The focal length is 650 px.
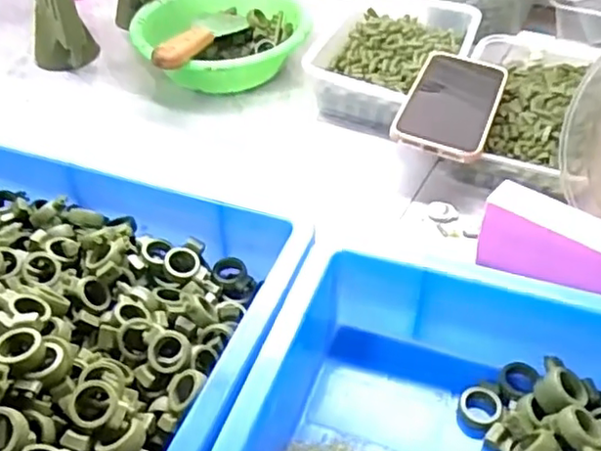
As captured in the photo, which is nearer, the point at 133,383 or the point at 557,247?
the point at 133,383

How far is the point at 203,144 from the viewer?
2.215ft

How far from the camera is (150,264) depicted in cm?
48.8

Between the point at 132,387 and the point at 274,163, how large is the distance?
0.325 metres

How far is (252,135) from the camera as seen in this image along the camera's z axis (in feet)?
2.271

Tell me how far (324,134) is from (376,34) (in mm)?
143

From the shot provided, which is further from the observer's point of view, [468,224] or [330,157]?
[330,157]

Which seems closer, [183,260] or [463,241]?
[183,260]

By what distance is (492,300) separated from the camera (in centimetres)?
42.6

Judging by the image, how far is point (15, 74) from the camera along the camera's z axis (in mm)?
753

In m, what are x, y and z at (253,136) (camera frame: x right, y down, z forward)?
(-0.051, -0.096, 0.692)

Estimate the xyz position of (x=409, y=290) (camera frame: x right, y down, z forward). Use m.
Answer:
(0.073, 0.043, 0.438)

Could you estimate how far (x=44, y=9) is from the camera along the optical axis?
2.358 ft

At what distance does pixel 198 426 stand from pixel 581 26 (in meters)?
0.651

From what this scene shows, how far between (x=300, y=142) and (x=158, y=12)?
0.242 metres

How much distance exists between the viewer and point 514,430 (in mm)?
402

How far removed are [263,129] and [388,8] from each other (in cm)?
24.0

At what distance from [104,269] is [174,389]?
0.360 ft

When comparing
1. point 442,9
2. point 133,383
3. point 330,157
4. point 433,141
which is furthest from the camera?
point 442,9

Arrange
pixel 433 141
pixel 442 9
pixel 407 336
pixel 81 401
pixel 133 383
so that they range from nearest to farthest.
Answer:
1. pixel 81 401
2. pixel 133 383
3. pixel 407 336
4. pixel 433 141
5. pixel 442 9

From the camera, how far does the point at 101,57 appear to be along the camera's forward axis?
788mm

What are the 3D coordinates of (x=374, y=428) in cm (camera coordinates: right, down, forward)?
(4.9, 13.3, 42.8)

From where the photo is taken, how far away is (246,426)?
34.5 cm
